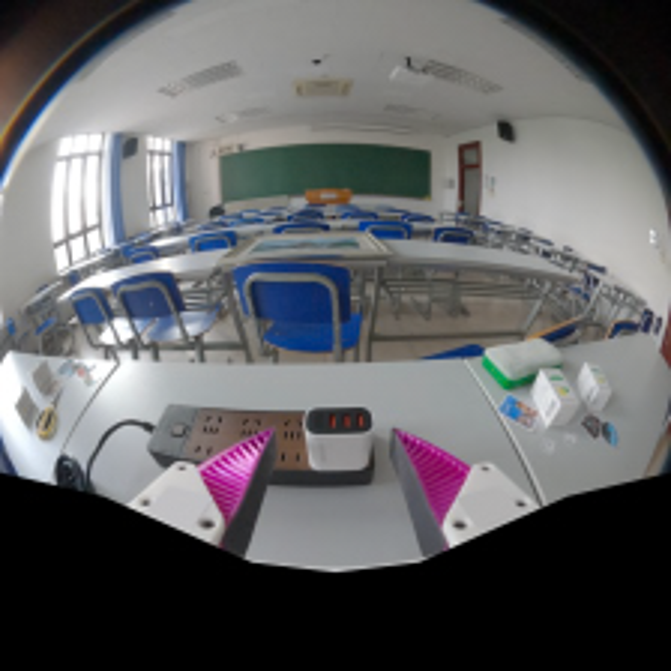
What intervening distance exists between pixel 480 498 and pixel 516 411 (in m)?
0.274

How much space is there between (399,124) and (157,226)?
6385 mm

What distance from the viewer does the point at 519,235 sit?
3.225m

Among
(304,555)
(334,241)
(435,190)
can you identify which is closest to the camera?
(304,555)

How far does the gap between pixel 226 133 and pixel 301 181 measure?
2528mm

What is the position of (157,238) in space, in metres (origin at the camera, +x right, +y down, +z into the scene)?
(-3.172, -1.712, 3.609)

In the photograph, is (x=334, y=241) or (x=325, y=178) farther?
(x=325, y=178)

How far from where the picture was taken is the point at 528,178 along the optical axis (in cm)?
296.2

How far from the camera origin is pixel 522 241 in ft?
10.573

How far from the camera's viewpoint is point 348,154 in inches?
212.28

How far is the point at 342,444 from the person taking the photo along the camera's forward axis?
0.177 meters

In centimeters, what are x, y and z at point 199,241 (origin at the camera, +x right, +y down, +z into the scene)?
(-101.0, -69.1, 166.2)

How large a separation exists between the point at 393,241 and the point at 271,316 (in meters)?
0.718

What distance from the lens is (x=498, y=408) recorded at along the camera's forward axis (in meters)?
0.279

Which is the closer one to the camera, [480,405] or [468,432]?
[468,432]

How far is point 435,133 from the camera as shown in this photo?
503.6cm

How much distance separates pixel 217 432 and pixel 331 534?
0.463 ft

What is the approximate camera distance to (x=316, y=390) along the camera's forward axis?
1.068ft

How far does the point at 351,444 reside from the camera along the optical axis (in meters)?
0.177

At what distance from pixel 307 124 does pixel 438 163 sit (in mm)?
3658

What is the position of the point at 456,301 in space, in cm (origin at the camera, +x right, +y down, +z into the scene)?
(111.2, -30.8, 222.2)

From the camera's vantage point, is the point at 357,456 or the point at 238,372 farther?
the point at 238,372

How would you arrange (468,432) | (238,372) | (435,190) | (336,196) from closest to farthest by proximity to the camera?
(468,432), (238,372), (336,196), (435,190)
